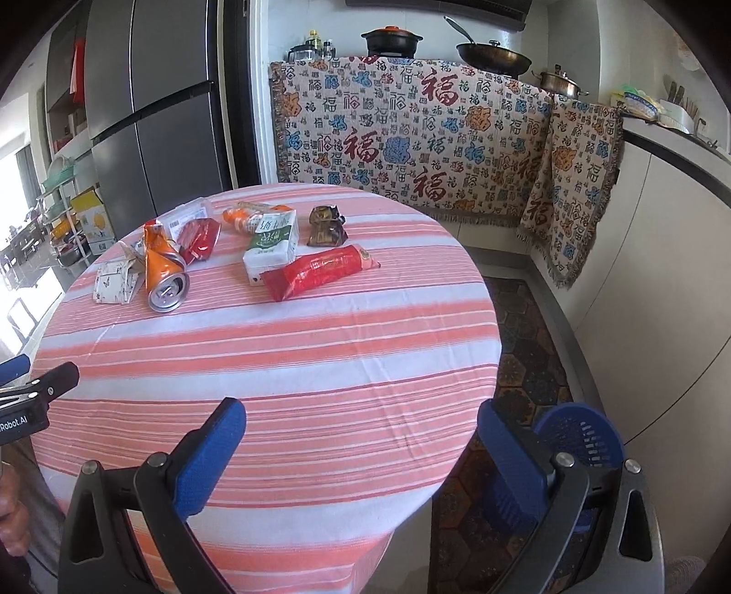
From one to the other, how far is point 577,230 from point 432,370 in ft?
2.505

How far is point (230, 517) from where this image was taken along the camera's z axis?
12.1 centimetres

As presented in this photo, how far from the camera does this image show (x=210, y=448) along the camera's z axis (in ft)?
0.253

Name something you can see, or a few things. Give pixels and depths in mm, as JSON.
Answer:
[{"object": "red wrapper", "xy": [320, 272], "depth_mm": 255}, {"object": "brown wrapper", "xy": [325, 226], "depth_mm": 336}, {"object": "round table", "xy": [297, 366], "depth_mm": 207}, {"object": "patterned cloth", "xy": [411, 133], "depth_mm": 729}, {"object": "blue basket", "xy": [583, 439], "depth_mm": 386}, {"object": "crushed orange can", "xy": [163, 270], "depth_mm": 220}]

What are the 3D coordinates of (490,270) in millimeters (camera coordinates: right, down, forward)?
(531, -182, 1052)

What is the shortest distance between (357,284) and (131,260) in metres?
0.283

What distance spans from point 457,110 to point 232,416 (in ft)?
3.063

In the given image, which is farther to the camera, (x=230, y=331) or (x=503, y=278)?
(x=503, y=278)

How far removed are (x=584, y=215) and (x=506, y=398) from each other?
56.7 cm

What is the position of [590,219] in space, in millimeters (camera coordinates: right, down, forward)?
(645, -269, 554)

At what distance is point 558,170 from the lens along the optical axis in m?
0.624

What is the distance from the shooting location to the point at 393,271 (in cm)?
30.2

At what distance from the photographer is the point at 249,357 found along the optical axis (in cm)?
21.0

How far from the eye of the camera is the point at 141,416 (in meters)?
0.160

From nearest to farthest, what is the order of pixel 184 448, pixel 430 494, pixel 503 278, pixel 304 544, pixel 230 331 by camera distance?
pixel 184 448 < pixel 304 544 < pixel 430 494 < pixel 230 331 < pixel 503 278

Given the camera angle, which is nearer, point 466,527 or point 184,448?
point 184,448

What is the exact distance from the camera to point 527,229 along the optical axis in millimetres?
826

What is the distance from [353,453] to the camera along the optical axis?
15.9 centimetres
